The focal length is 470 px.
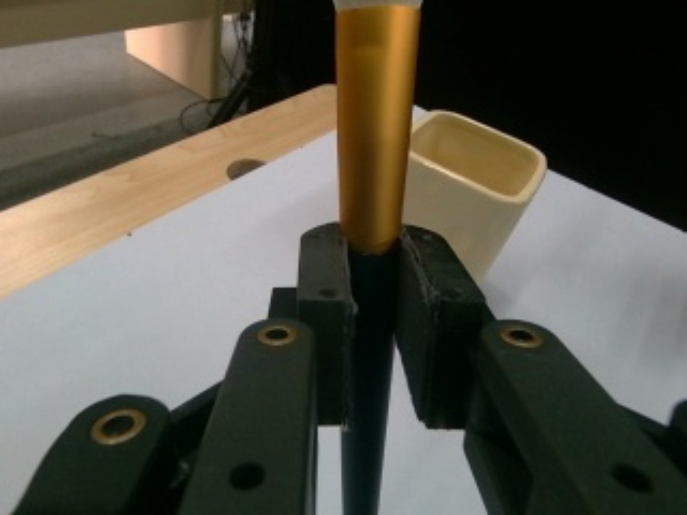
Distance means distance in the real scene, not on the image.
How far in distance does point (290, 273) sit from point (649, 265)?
1.082 ft

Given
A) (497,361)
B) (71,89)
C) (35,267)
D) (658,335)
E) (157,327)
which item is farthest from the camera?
(71,89)

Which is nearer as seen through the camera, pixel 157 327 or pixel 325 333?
pixel 325 333

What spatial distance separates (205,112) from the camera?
1.803 metres

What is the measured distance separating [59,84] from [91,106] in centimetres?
20.1

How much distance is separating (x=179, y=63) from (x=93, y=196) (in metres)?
1.735

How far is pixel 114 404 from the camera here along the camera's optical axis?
61 millimetres

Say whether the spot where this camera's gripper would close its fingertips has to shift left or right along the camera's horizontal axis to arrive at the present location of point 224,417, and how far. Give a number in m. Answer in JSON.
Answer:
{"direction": "left", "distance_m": 0.019}

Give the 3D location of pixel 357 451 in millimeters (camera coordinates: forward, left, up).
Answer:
(110, -3, -46)

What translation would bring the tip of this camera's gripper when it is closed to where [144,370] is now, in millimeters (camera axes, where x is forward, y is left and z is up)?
(146, 117, -62)

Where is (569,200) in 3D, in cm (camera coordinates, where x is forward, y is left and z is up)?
(48.9, -23.2, 5.9)

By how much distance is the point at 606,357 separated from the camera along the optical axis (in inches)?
13.41

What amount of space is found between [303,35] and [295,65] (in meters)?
0.097

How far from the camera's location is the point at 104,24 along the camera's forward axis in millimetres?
1387

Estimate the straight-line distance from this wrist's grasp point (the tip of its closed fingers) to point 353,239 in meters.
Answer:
0.018

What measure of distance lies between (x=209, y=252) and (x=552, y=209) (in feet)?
1.098

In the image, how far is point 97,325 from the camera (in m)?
0.271

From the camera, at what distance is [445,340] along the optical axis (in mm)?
77

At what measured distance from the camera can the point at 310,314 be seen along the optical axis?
76mm

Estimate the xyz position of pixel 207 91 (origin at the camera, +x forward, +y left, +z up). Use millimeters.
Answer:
(1855, 552, 672)

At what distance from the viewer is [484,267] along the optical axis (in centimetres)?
28.9

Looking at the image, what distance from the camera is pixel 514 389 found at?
0.062m

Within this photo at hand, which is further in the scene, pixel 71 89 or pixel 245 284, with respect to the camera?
pixel 71 89

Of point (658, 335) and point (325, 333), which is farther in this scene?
point (658, 335)

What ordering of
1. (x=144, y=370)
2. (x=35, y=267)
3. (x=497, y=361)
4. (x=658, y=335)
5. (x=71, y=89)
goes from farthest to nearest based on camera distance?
(x=71, y=89)
(x=658, y=335)
(x=35, y=267)
(x=144, y=370)
(x=497, y=361)

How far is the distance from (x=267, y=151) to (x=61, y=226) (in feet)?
0.695

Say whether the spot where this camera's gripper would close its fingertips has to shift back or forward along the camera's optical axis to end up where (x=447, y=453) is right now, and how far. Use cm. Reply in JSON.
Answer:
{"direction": "forward", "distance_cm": 15.0}
